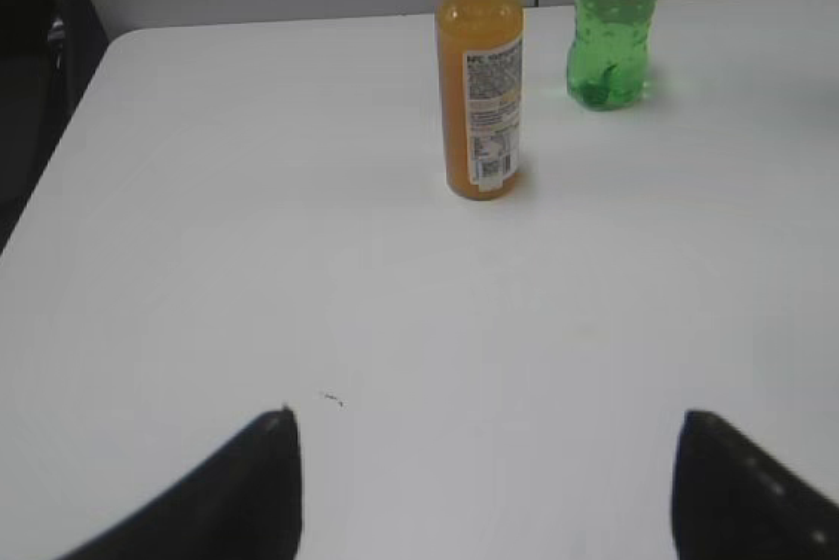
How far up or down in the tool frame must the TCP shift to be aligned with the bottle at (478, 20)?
60 mm up
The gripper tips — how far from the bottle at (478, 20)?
339 mm
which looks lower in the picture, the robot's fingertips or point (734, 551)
point (734, 551)
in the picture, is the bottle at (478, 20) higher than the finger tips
yes
